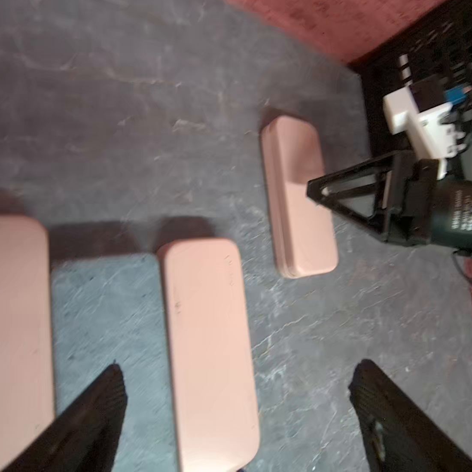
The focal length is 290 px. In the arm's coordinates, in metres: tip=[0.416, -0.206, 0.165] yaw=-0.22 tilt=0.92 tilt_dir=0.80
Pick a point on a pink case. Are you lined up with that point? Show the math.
Pink case: at (290, 145)
Where the gripper would land if lowered straight down: (138, 339)
Offset right in the image ≈ 0.154 m
Offset up in the image ≈ 0.180 m
Image right, in the arm's axes = (cos(yaw), sin(yaw)) = (cos(-0.22), sin(-0.22)) = (0.976, -0.218)
Image up, in the arm's axes = (-sin(yaw), cos(yaw)) = (0.218, 0.976)
Move = offset right × image right + offset up × image up = 0.154 × (0.976, -0.218) + 0.180 × (0.218, 0.976) = (0.190, 0.142) m
Goal = tip + move = (0.416, -0.206) + (0.190, 0.142) = (0.606, -0.064) m
Length of the move = √(0.190² + 0.142²) = 0.237 m
Lined up (within 0.02 m)? 0.237 ≥ 0.02, so no
